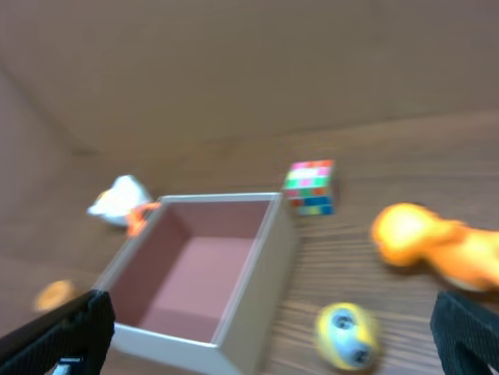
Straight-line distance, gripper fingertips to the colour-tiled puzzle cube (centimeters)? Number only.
37.7
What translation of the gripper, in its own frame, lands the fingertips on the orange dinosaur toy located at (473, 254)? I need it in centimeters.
right 18.5, down 11.1, forward 18.0
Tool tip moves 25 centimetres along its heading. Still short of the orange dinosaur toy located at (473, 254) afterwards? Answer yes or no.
No
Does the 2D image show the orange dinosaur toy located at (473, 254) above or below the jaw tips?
Above
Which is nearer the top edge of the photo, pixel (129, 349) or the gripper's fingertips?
The gripper's fingertips
